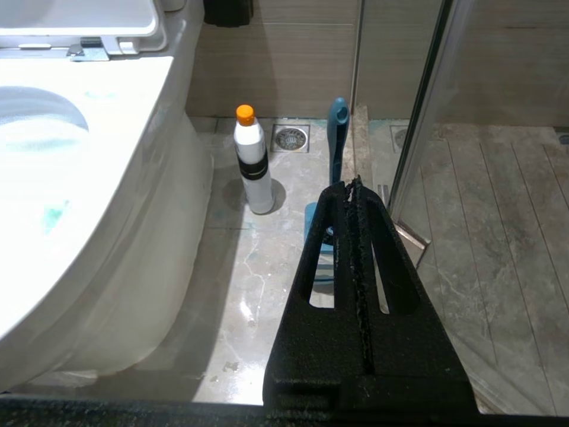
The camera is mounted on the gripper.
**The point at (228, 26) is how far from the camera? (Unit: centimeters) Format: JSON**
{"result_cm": 72.1}

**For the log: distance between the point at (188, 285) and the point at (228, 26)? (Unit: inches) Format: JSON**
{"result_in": 19.0}

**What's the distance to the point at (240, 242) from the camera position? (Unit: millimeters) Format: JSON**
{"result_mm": 739}

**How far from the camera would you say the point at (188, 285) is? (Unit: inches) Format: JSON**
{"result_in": 27.1}

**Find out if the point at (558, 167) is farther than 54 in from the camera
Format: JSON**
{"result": false}

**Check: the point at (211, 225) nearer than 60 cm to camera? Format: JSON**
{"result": false}

